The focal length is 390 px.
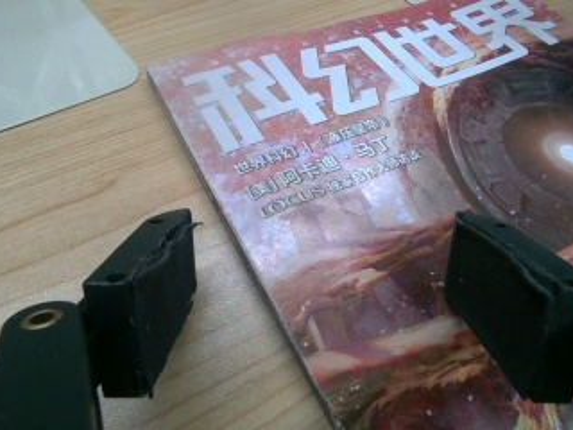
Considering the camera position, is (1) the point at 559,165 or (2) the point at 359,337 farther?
(1) the point at 559,165

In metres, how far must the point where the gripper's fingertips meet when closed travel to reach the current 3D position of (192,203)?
0.04

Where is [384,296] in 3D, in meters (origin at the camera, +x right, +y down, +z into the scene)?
(0.026, 0.022, 0.104)

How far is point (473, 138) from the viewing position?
0.14 m

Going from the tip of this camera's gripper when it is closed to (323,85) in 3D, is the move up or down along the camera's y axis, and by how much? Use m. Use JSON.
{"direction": "up", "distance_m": 0.057}

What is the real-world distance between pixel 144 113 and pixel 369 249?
0.09 metres

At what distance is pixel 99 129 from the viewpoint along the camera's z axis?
0.437ft

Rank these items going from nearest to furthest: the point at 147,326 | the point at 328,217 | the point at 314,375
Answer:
1. the point at 147,326
2. the point at 314,375
3. the point at 328,217

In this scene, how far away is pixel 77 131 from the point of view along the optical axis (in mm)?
132

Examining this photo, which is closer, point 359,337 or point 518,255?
point 518,255

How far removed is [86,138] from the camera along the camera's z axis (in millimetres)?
130

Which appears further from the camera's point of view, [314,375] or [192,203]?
[192,203]

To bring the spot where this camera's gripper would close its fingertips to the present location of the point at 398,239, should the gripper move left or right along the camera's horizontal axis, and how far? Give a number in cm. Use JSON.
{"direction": "right", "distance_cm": 2.3}

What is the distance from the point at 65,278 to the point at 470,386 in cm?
10.1

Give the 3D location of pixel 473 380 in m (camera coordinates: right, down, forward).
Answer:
(0.040, 0.035, 0.082)

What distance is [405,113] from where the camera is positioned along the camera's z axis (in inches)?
5.56

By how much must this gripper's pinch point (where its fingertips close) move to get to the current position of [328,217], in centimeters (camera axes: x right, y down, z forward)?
(0.4, -0.7, 0.2)

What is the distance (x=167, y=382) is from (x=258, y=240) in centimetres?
4.2

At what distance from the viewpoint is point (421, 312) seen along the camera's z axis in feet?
0.30

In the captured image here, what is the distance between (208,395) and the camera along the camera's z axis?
0.09 m

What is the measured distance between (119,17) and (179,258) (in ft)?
0.47

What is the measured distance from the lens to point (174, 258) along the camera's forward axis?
7.8cm

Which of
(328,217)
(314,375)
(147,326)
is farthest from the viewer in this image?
(328,217)

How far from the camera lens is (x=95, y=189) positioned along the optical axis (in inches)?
4.69

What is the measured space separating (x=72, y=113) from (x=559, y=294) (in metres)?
0.15

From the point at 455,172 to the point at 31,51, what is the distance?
0.17 m

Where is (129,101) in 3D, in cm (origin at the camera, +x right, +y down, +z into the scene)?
(-5.8, -4.2, 14.3)
